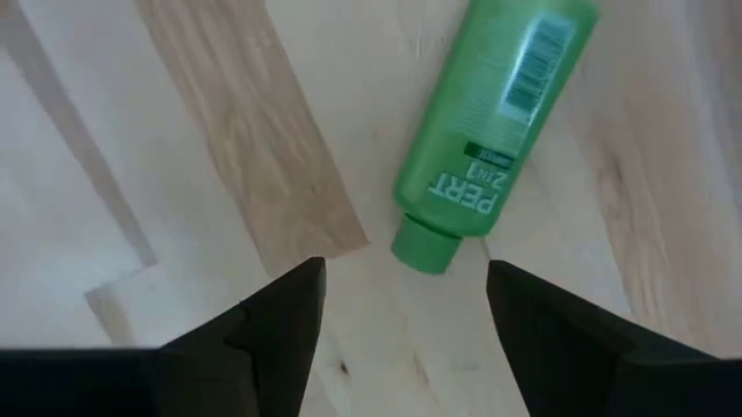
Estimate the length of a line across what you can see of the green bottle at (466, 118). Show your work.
Actual span ≈ 3.5 cm
Endpoints: (430, 102), (530, 148)
Apparent span = √((530 - 430)² + (148 - 102)²) = 110 px
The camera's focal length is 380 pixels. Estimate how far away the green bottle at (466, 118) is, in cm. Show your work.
Depth = focal length · actual span / apparent span = 380 · 3.5 / 110 = 12.1 cm
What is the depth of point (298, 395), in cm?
8.4
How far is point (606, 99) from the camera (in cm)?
13.5
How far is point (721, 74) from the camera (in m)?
0.13
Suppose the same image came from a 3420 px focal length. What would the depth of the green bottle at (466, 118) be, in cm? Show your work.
Depth = focal length · actual span / apparent span = 3420 · 3.5 / 110 = 108.8 cm
